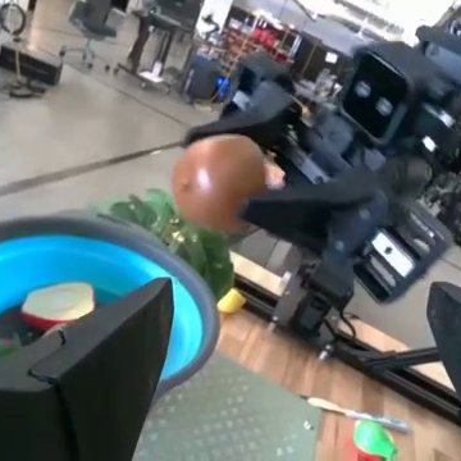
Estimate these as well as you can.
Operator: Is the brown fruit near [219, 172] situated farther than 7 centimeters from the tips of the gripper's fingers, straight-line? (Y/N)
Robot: Y
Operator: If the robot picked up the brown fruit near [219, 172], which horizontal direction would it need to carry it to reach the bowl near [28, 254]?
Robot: Left
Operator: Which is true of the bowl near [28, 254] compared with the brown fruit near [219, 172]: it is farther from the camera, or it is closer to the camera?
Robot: Farther
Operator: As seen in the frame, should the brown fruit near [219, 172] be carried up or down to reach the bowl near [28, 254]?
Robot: Down
